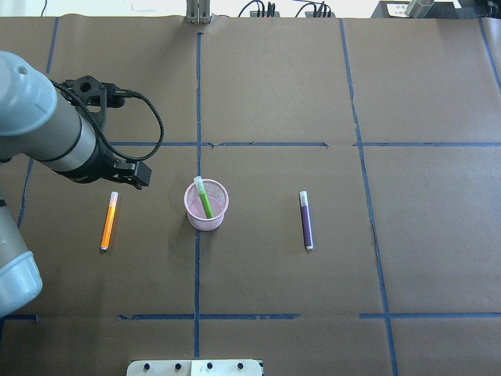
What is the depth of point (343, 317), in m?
0.760
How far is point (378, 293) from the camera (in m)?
0.777
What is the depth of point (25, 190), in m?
0.851
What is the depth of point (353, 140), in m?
0.904
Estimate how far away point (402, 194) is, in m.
0.854
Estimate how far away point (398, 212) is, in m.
0.840
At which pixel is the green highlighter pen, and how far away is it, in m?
(198, 181), 0.751 m
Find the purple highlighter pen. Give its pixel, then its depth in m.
(307, 223), 0.818 m
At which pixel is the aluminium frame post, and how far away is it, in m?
(198, 11), 0.992 m
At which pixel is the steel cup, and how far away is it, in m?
(416, 9), 1.073 m
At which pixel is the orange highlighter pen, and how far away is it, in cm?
(113, 199), 84.1 cm
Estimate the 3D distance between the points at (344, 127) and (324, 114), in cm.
6.1
